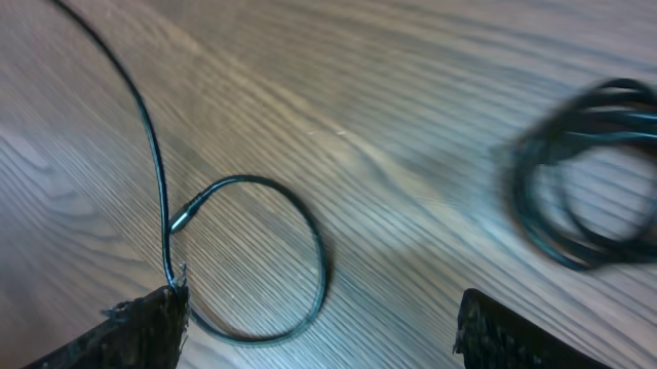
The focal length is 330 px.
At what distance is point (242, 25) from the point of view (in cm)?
23.6

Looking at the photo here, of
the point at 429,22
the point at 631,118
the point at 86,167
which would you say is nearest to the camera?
the point at 631,118

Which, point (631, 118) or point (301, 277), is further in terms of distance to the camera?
point (301, 277)

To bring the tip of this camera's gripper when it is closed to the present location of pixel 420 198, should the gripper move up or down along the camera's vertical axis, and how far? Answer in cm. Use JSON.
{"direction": "up", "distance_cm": 2.6}

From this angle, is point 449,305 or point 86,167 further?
point 86,167

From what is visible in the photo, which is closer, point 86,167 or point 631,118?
point 631,118

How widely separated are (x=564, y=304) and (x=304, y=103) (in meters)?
0.184

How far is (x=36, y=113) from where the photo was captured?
0.977 feet

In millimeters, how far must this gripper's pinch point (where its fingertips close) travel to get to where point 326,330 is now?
123

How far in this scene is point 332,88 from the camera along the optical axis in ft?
0.698

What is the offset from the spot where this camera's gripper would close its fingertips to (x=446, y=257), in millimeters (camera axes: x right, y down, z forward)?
(68, 7, 91)

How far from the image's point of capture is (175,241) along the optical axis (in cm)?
24.2

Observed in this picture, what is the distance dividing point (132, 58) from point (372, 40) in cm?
19.4

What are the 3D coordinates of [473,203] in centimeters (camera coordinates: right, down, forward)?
(8.2, 1.1, 18.3)

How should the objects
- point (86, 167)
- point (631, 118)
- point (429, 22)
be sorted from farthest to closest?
point (86, 167) > point (429, 22) > point (631, 118)

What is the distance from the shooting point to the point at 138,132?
260 millimetres

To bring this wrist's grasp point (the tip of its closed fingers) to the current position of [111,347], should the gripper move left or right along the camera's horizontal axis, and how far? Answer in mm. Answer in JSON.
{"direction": "left", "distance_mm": 39}

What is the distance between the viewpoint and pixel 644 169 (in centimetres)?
16.0

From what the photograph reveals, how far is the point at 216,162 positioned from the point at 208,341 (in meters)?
0.125

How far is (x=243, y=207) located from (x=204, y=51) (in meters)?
0.120

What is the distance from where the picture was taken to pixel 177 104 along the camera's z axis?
0.250 metres

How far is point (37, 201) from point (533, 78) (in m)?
0.390

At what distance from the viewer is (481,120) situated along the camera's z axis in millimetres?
184

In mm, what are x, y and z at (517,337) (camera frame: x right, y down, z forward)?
(39, 31, 66)

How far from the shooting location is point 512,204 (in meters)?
0.177

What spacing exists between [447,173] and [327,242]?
0.268 ft

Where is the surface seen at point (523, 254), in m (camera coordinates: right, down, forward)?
(0.104, 0.038, 0.174)
